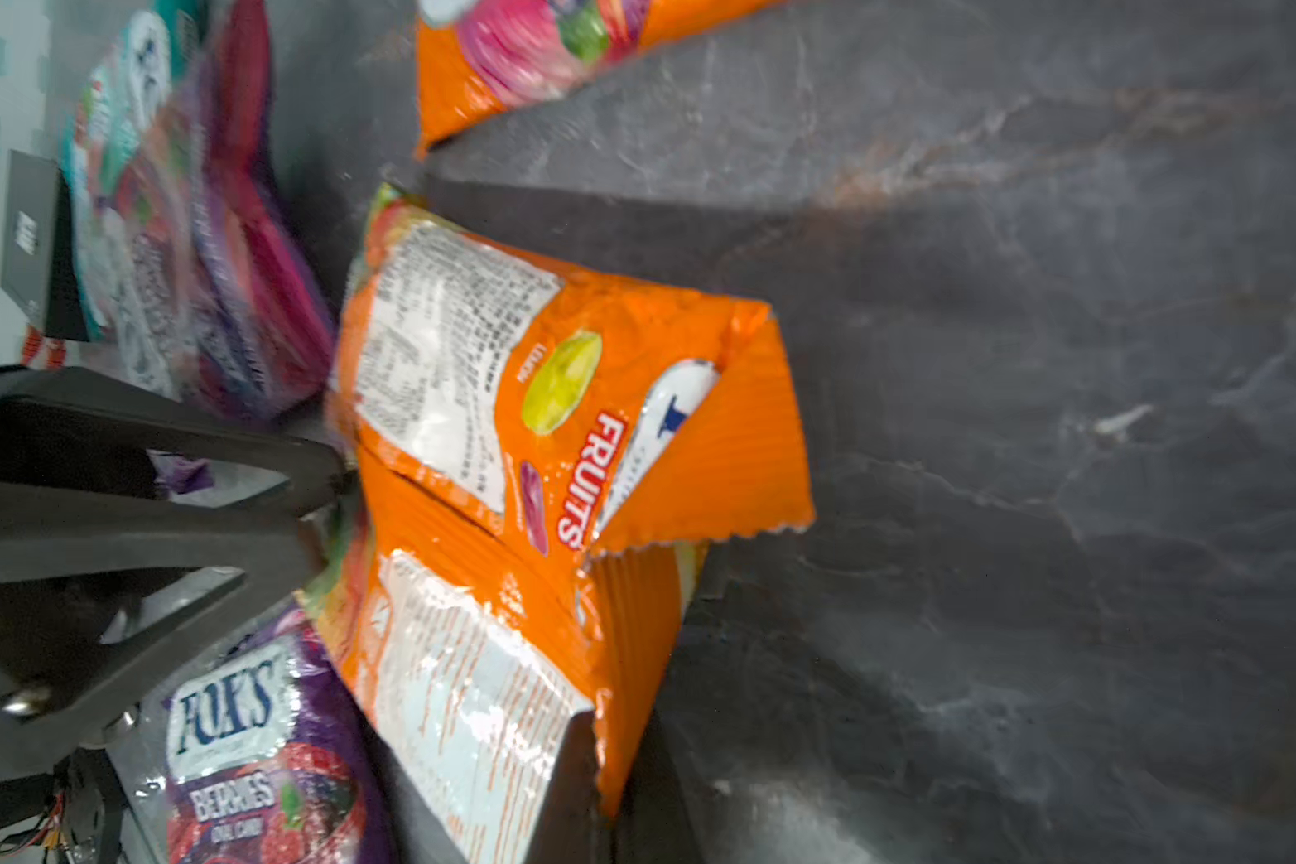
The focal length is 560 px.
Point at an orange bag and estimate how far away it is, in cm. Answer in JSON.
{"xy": [565, 412], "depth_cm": 9.5}
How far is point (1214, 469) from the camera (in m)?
0.075
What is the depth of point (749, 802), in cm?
11.2
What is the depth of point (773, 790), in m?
0.109
